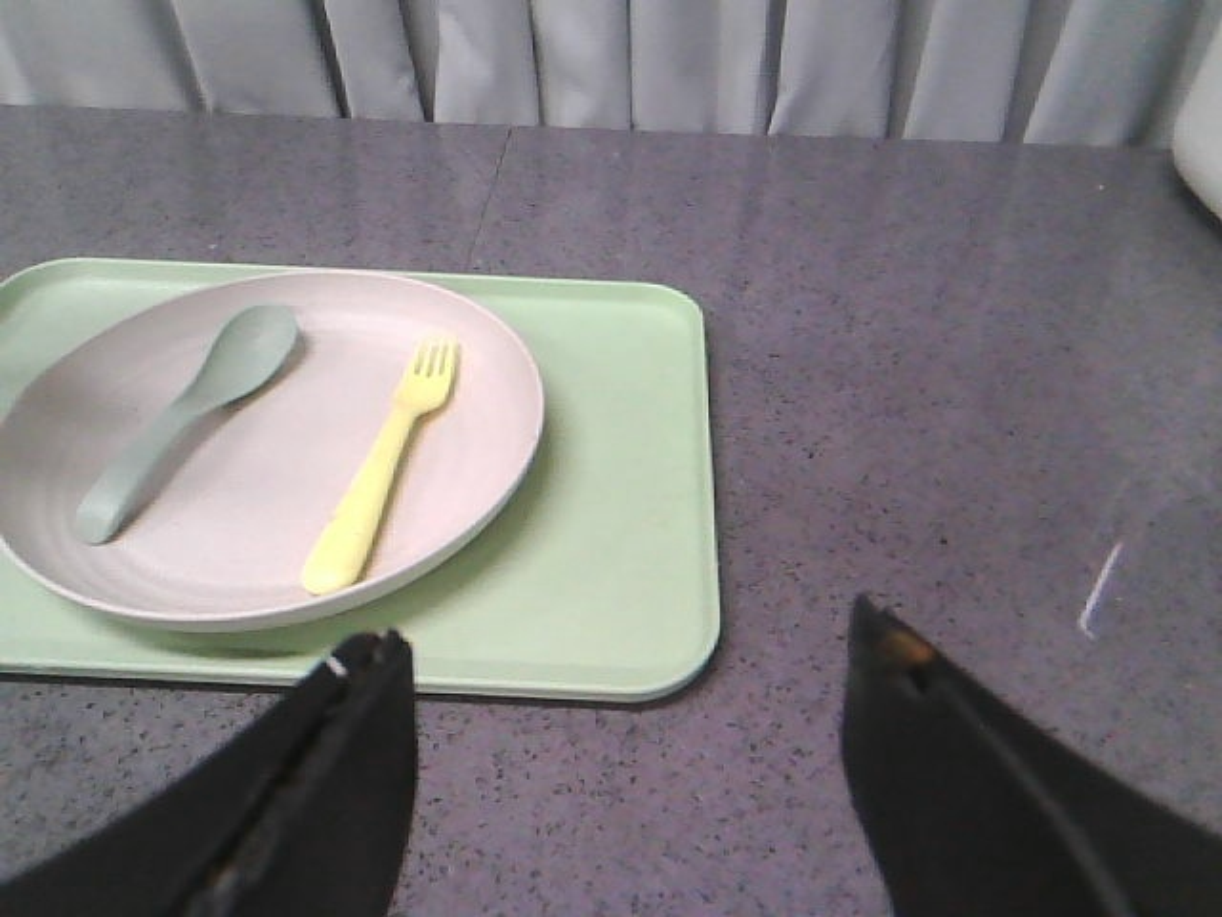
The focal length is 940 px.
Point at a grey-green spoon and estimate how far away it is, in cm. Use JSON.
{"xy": [256, 339], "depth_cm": 47.6}
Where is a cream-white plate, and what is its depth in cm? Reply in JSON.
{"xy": [210, 558], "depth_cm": 37.7}
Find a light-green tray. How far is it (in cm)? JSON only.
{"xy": [583, 597], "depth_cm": 36.5}
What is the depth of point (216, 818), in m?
0.074
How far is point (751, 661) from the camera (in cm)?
34.5
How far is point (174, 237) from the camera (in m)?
0.573
